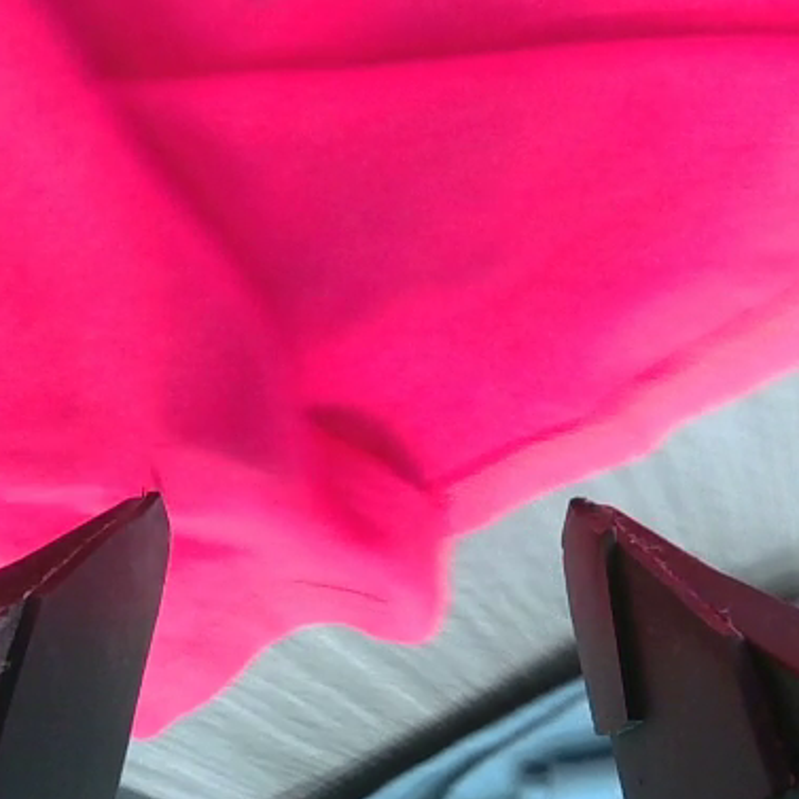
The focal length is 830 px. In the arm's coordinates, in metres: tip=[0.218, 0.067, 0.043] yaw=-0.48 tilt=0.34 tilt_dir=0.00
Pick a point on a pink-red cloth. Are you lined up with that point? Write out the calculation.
Pink-red cloth: pixel (333, 225)
Going straight down, the gripper lands at: (331, 424)
Error right in the image ≈ 0.002 m
Error up in the image ≈ 0.043 m
Image right, in the arm's axes = (cos(yaw), sin(yaw)) = (cos(-0.48), sin(-0.48)) = (0.887, -0.462)
Image up, in the arm's axes = (-sin(yaw), cos(yaw)) = (0.462, 0.887)
Move = error right × image right + error up × image up = 0.002 × (0.887, -0.462) + 0.043 × (0.462, 0.887) = (0.022, 0.037) m
New position = tip + move = (0.218, 0.067) + (0.022, 0.037) = (0.240, 0.104) m
Length of the move = √(0.022² + 0.037²) = 0.043 m
Lined up (within 0.02 m)? 0.043 ≥ 0.02, so no
